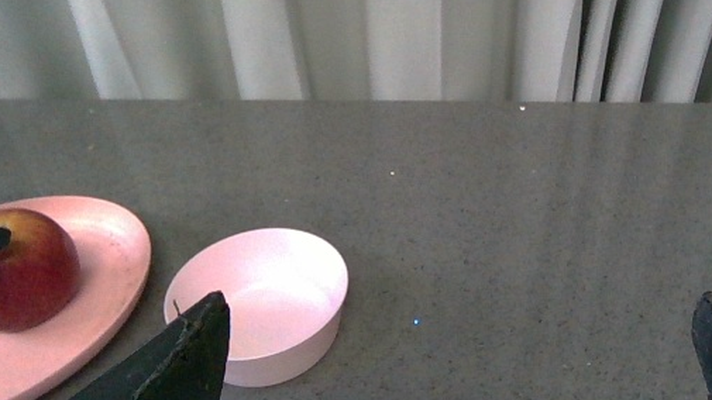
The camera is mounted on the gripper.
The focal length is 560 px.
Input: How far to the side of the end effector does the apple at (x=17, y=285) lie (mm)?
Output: Left by 275 millimeters
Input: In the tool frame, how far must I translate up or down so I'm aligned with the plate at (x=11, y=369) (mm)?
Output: Down by 217 millimeters
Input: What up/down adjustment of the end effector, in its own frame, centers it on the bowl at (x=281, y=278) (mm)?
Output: Down by 210 millimeters
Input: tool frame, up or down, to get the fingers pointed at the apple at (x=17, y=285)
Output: Down
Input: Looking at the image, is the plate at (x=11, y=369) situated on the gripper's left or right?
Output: Left
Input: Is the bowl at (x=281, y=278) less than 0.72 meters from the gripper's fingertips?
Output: Yes
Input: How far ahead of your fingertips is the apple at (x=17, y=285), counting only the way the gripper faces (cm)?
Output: 21.1 centimeters
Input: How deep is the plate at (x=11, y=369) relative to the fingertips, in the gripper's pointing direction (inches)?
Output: 6.9 inches
